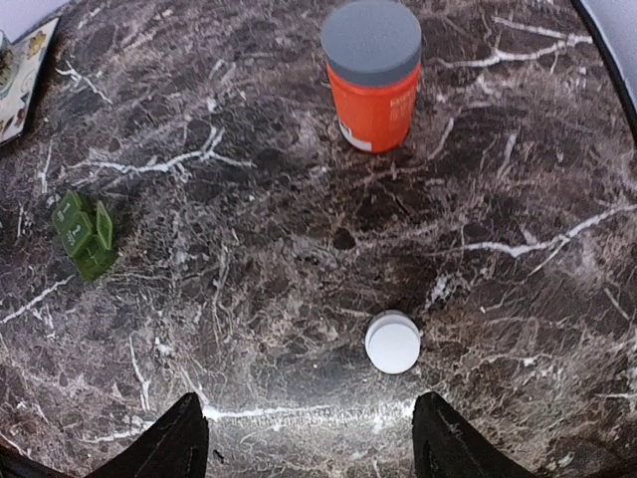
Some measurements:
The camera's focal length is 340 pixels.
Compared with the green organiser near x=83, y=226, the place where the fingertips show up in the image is lower.
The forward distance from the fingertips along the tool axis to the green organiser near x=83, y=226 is 18.2 centimeters.
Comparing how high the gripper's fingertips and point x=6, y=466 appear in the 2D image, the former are higher.
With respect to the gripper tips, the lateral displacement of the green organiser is 20.8 centimeters left.
